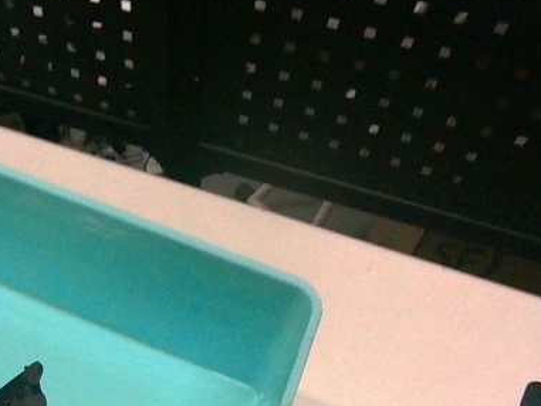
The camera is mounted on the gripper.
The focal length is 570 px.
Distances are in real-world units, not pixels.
What is the Euclidean distance between point column 307, row 139 and point column 46, row 74?
33.5 centimeters

how far away is point column 46, row 74 from the camera in this shot
71.4 centimeters

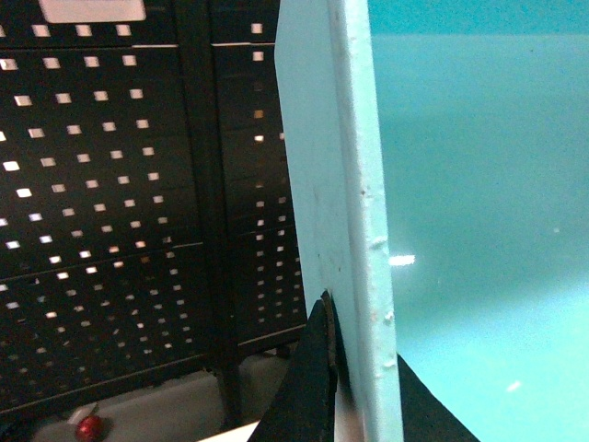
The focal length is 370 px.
What is the Euclidean distance between point column 479, row 243 and point column 444, row 280?
2.5 centimeters

how far away is point column 271, row 204 from the camera in this shot
60.8 centimeters

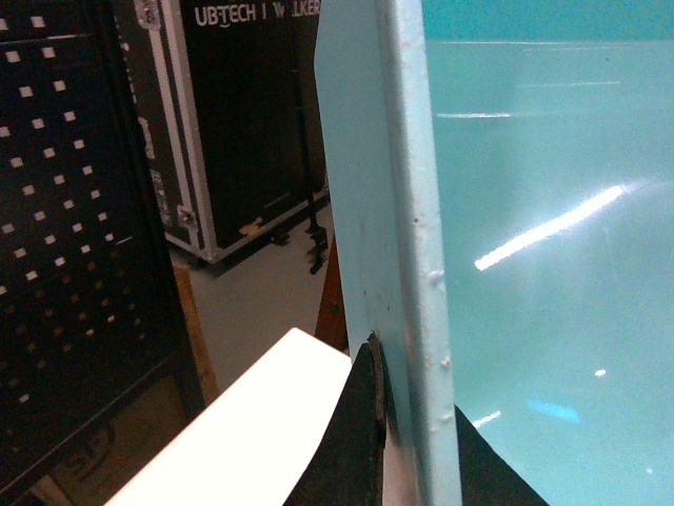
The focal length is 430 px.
What is the Euclidean distance between point column 637, row 368 and point column 133, row 326?
76.4 centimeters

how far away is point column 216, row 447 from the camera in this shot
48.4 centimeters

